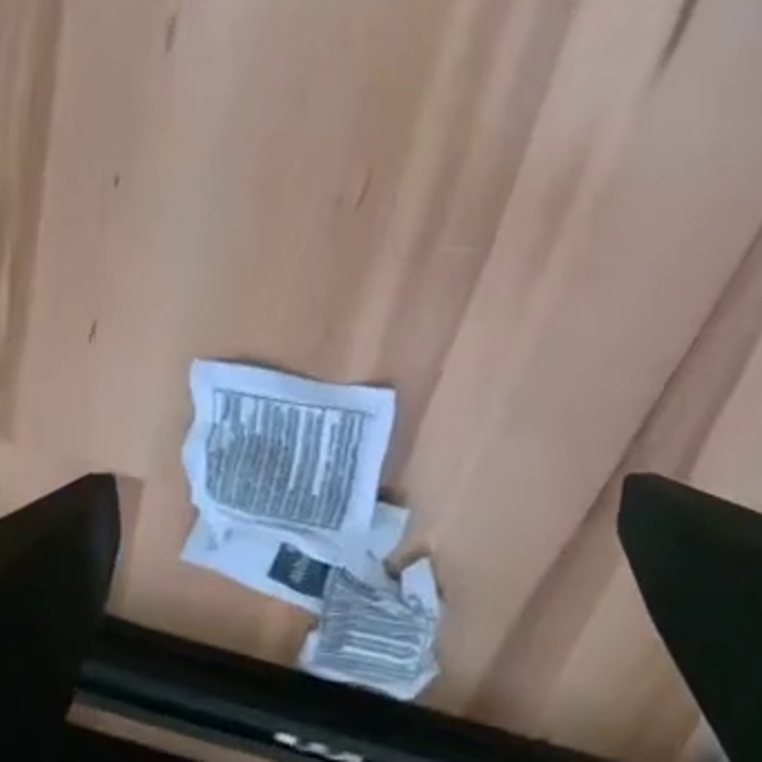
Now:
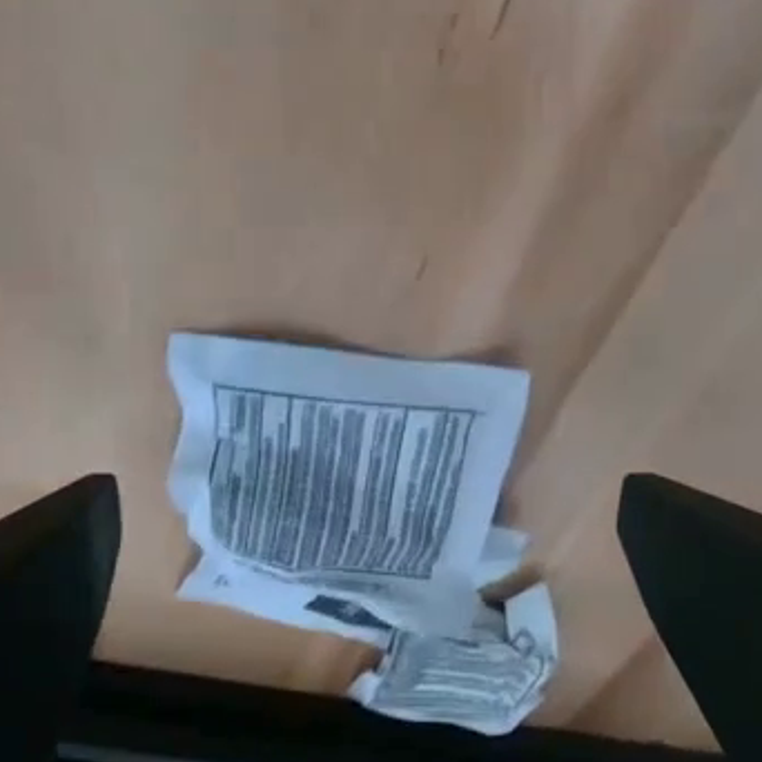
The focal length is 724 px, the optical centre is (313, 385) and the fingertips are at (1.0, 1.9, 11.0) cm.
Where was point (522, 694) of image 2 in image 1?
[419, 657]
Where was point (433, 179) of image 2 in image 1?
[334, 278]
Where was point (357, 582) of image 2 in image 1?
[292, 527]
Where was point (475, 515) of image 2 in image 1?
[367, 484]
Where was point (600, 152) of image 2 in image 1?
[419, 267]
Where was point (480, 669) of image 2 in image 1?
[386, 630]
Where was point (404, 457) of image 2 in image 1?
[323, 441]
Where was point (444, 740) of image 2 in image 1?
[365, 704]
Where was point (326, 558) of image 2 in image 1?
[272, 507]
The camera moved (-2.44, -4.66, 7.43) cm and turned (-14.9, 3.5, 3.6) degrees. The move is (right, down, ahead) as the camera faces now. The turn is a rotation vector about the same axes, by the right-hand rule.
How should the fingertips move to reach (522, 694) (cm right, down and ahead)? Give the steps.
Same point in image 1: (419, 657)
Lens distortion: small
Corrected for the turn = (419, 657) rotated by (14.9, -3.5, -3.6) degrees = (379, 451)
Shift in y = 451 - 694 = -243 px
Pixels from centre = 451 - 385 = 66 px
Depth = (focal length * move down - pixels from centre * move ahead) / shift = (724 * (-4.66) - 66 * 7.43) / (-243) = (-3373.84 - 490.38) / (-243) = -3864.22 / (-243) = 15.9 cm
Right of the camera = (x - centre x) * depth / focal length = (522 - 313) * 15.9 / 724 = 4.6 cm
Down from the camera = (y - centre y) * depth / focal length = (694 - 385) * 15.9 / 724 = 6.8 cm
Offset = (right, down, depth) - fingertips = (4.6, 6.8, 15.9) - (1.0, 1.9, 11.0) = (3.6, 4.9, 4.9) cm
Between the fingers? no
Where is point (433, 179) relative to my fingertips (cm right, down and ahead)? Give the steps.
Same point in image 1: (334, 278)
Lens distortion: small
Corrected for the turn = (334, 278) rotated by (14.9, -3.5, -3.6) degrees = (276, 73)
Shift in x = 276 - 433 = -157 px
Pixels from centre = 276 - 313 = -37 px
Depth = (focal length * move right - pixels from centre * move ahead) / shift = (724 * (-2.44) - (-37) * 7.43) / (-157) = (-1766.56 - (-274.91)) / (-157) = -1491.65 / (-157) = 9.5 cm
Right of the camera = (x - centre x) * depth / focal length = (433 - 313) * 9.5 / 724 = 1.6 cm
Down from the camera = (y - centre y) * depth / focal length = (179 - 385) * 9.5 / 724 = -2.7 cm
Offset = (right, down, depth) - fingertips = (1.6, -2.7, 9.5) - (1.0, 1.9, 11.0) = (0.6, -4.6, -1.5) cm
Between the fingers? no
